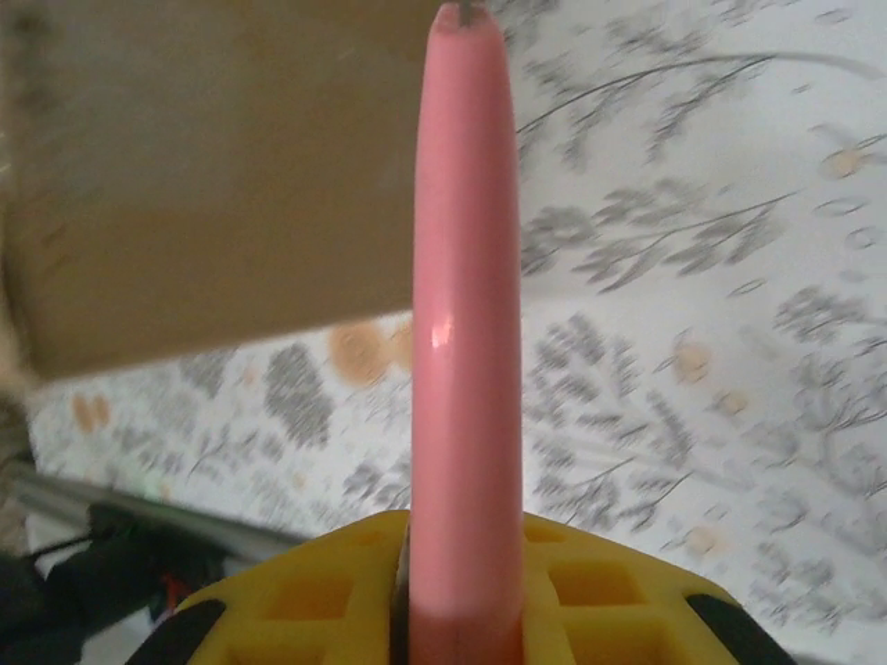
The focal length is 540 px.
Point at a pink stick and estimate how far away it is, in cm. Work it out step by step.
Pixel: (466, 520)
Endpoints: (415, 333), (519, 333)
Apparent span = 519 - 415 = 104 px
Actual span: about 1.2 cm
Distance from the camera = focal length * actual span / apparent span = 540 * 1.2 / 104 = 6.2 cm
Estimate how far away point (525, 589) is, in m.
0.065
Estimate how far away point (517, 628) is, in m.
0.060
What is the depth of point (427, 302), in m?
0.061
